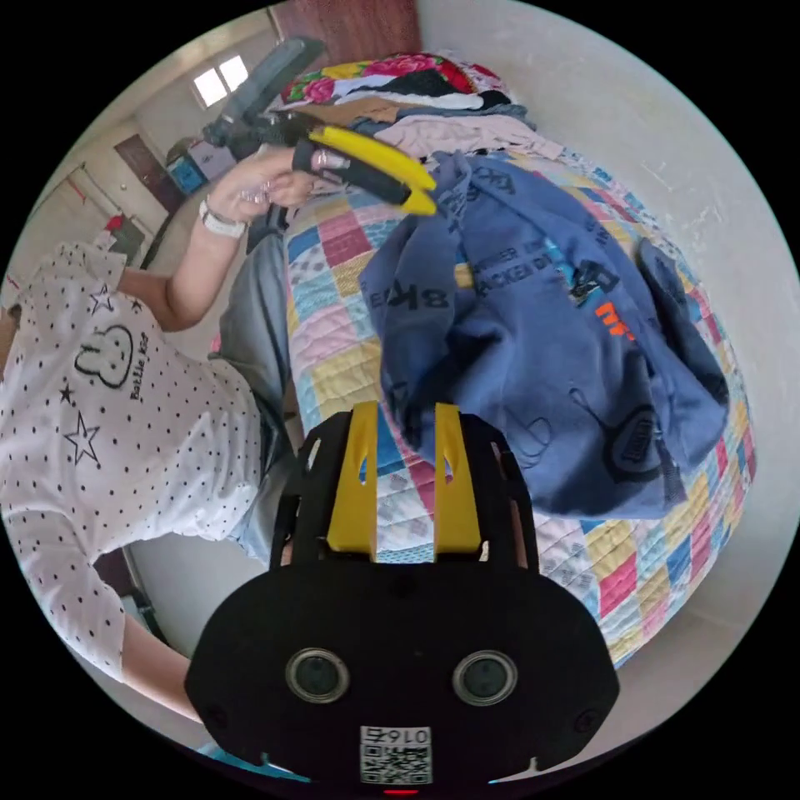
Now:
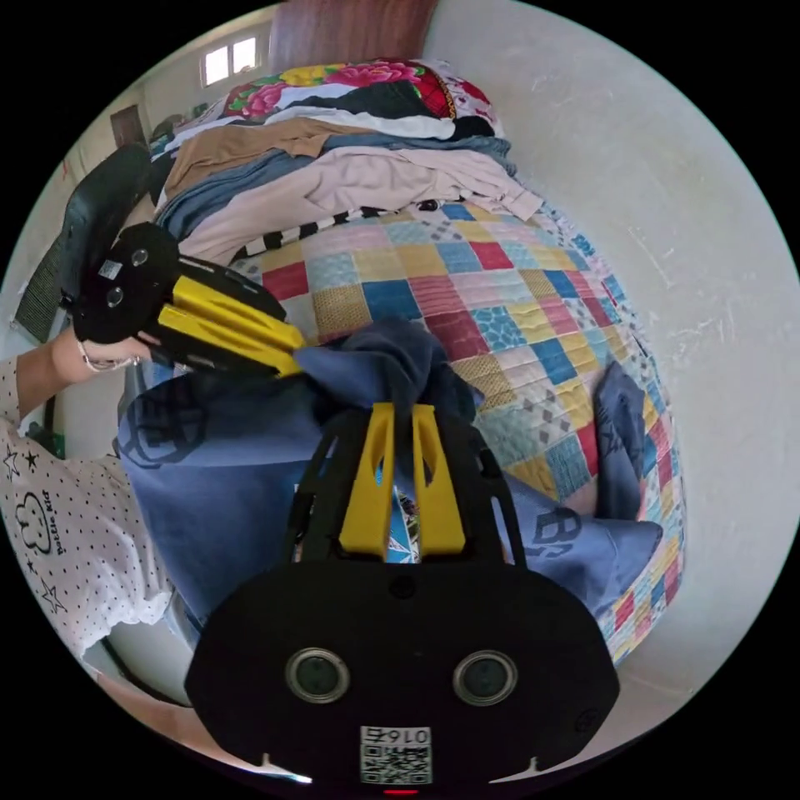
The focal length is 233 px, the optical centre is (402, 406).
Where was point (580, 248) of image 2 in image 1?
[600, 177]
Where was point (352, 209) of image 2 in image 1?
[431, 153]
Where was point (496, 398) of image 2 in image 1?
hidden
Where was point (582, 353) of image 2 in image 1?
[618, 232]
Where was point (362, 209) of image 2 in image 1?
[438, 153]
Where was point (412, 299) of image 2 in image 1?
[495, 196]
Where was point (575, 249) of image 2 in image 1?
[596, 177]
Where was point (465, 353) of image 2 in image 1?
hidden
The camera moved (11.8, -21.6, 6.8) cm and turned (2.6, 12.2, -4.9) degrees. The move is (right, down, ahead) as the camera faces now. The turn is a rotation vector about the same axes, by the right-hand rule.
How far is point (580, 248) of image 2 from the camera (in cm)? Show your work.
In image 1: (600, 177)
Lens distortion: too large to triangulate
Depth by eye ≈ 37.7 cm
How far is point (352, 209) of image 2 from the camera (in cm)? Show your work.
In image 1: (431, 153)
Lens distortion: too large to triangulate
Depth by eye ≈ 30.1 cm
